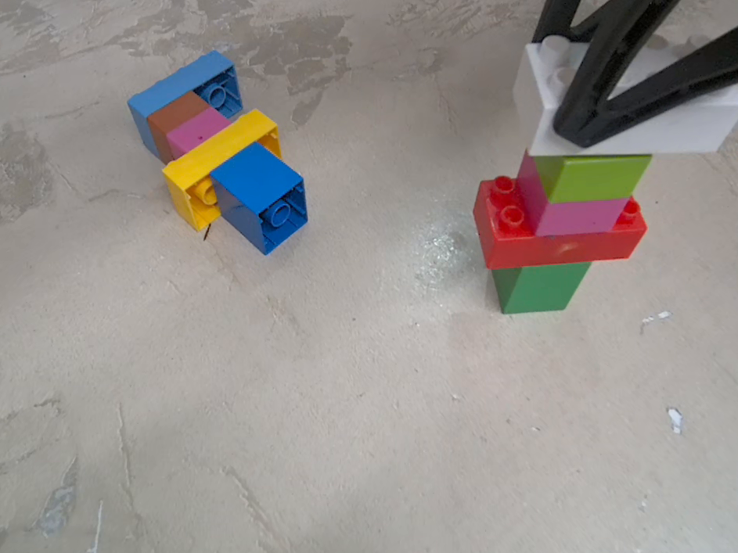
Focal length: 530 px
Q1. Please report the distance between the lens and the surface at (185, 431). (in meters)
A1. approximately 0.221 meters

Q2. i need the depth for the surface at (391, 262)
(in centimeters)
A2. approximately 26.7 centimeters

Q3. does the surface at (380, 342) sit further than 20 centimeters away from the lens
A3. yes

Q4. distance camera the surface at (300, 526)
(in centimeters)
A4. approximately 20.1 centimeters

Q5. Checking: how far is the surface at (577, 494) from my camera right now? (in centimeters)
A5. approximately 20.7 centimeters

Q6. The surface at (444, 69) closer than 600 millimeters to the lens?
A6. yes

